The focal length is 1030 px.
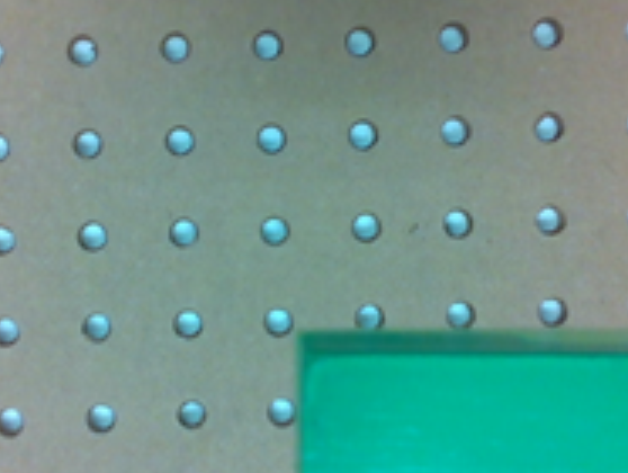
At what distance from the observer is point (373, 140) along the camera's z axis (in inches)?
11.27

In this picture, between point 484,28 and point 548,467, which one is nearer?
point 548,467

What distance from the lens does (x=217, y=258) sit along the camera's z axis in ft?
0.933

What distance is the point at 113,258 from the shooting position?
28.3cm

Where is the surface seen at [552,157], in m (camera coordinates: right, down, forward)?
(0.065, -0.022, 0.288)

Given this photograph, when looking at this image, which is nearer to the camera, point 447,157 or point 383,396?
point 383,396

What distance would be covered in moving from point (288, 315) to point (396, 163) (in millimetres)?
51

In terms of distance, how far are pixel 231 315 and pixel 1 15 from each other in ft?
0.336

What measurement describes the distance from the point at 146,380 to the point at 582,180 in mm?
132

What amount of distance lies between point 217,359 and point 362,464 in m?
0.172

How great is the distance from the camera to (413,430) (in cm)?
11.7

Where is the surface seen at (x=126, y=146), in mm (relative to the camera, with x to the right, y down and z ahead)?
(-51, -24, 282)

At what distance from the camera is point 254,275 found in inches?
11.22

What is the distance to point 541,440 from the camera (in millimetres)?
117

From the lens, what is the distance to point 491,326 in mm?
288

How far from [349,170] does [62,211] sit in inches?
3.13

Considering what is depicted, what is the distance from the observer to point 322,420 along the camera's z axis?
116 millimetres

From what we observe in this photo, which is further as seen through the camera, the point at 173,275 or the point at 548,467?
the point at 173,275

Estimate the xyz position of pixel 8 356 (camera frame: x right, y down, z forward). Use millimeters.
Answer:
(-84, 33, 282)

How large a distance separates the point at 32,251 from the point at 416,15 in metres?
0.123

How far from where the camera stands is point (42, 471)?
28.3 centimetres
